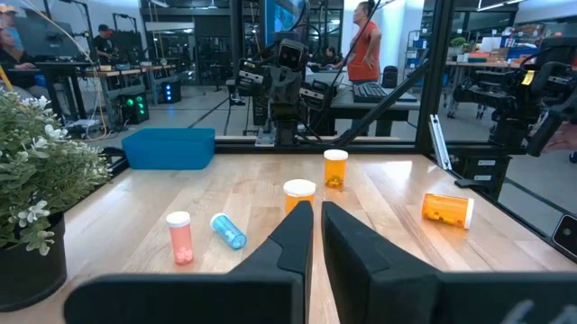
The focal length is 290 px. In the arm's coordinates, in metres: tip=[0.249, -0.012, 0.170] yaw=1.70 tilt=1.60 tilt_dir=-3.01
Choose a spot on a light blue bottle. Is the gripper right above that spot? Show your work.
Light blue bottle: at (231, 234)
Going straight down, the gripper lands: below the picture
Error right in the picture ~ -0.090 m
Error up in the picture ~ 0.240 m
Picture right, in the arm's axes = (cos(yaw), sin(yaw)) = (cos(1.70), sin(1.70)) = (-0.129, 0.992)
Picture up, in the arm's axes = (-sin(yaw), cos(yaw)) = (-0.992, -0.129)
Move = error right * picture right + error up * picture up = -0.090 * (-0.129, 0.992) + 0.240 * (-0.992, -0.129) = (-0.226, -0.120) m
New position = tip + move = (0.249, -0.012) + (-0.226, -0.120) = (0.023, -0.132) m
Distance to move = sqrt((-0.226)**2 + (-0.120)**2) = 0.256 m
Lined up (within 0.02 m)? 0.256 >= 0.02, so no
